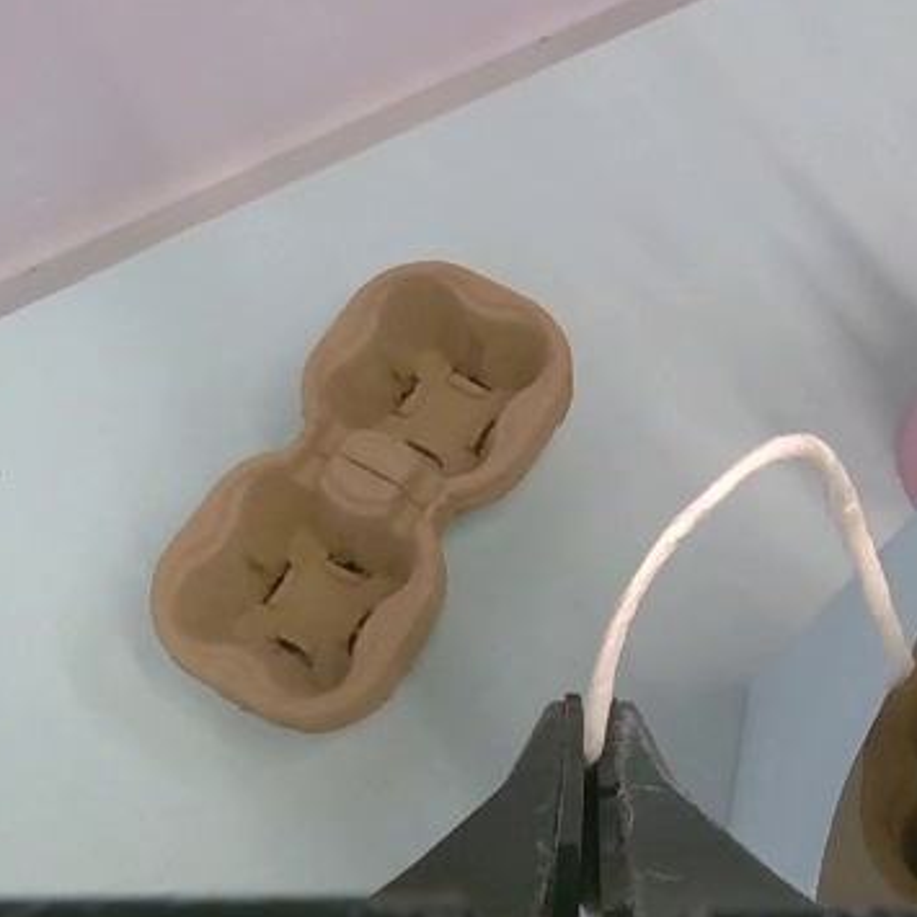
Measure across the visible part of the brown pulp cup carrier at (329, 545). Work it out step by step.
Actual size: about 21.2 cm
Edges: (227, 699), (501, 288)
Size in pixels = sqrt((501 - 227)^2 + (699 - 288)^2) = 494 px
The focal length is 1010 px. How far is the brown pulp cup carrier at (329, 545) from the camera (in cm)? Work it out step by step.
Depth = focal length * actual size / size in pixels = 1010 * 21.2 / 494 = 43.3 cm
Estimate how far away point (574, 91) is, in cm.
57.1
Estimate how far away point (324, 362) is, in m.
0.436
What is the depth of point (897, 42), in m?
0.592
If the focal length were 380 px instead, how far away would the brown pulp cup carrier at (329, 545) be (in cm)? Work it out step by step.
Depth = focal length * actual size / size in pixels = 380 * 21.2 / 494 = 16.3 cm
